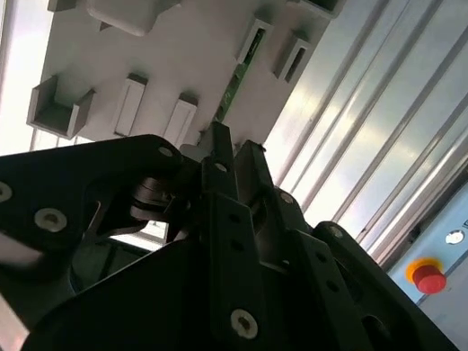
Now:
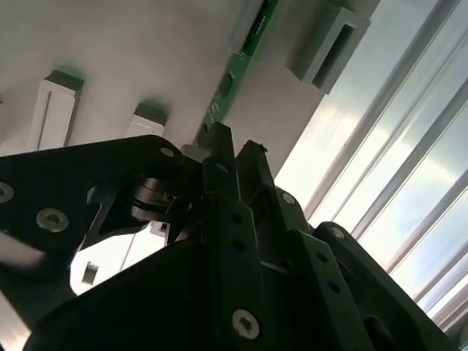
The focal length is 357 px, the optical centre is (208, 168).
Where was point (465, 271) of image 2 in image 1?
[399, 208]
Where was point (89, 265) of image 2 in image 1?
hidden
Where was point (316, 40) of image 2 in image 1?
[286, 55]
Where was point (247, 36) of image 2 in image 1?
[246, 53]
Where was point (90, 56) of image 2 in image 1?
[153, 65]
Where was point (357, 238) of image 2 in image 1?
[322, 183]
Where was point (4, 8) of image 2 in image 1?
[105, 38]
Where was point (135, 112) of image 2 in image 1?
[179, 98]
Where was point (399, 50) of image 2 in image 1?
[339, 59]
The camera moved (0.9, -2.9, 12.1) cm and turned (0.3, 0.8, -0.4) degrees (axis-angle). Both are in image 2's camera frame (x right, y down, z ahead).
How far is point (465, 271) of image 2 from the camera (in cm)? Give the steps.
Same point in image 1: (399, 208)
Lens distortion: small
Without the rotation = (399, 208) rotated by (-0.3, -0.8, 0.4) degrees = (392, 211)
Parallax in x = 392 - 465 = -73 px
Pixels from centre = 392 - 208 = 184 px
Depth = (focal length * move right - pixels from centre * move ahead) / parallax = (357 * 0.9 - 184 * 12.1) / (-73) = (321.3 - 2226.4) / (-73) = -1905.1 / (-73) = 26.1 cm
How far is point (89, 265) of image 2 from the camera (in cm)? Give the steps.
Same point in image 1: hidden, so can't triangulate
Estimated depth ~ 25.9 cm
